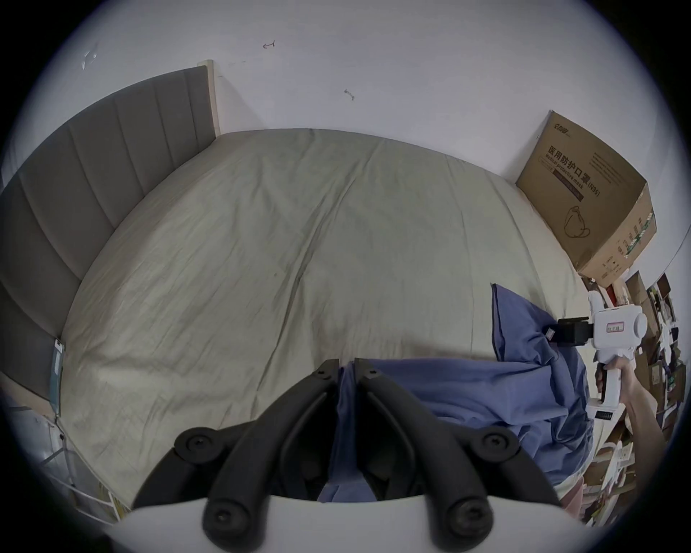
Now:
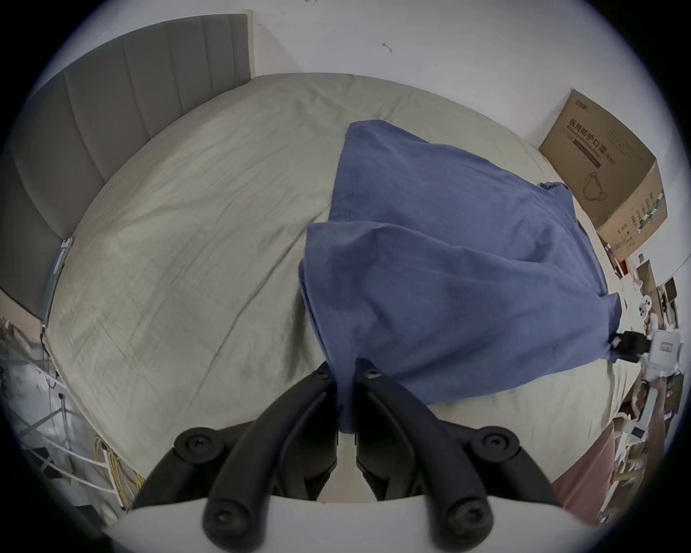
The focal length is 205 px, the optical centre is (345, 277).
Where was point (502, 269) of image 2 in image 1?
hidden
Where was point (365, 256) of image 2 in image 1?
hidden
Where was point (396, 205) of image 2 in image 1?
hidden
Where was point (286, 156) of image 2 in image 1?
[212, 314]
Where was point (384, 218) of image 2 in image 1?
hidden
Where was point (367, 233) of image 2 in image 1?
hidden
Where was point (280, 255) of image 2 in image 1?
hidden
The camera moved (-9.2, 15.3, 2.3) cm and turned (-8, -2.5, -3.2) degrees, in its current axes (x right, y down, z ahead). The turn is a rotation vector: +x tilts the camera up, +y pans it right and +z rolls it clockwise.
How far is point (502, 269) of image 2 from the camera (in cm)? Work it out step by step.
Same point in image 1: hidden, so can't triangulate
Depth ≈ 15.6 cm
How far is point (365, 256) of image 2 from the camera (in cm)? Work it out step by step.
Same point in image 1: hidden, so can't triangulate
Depth ≈ 14.8 cm
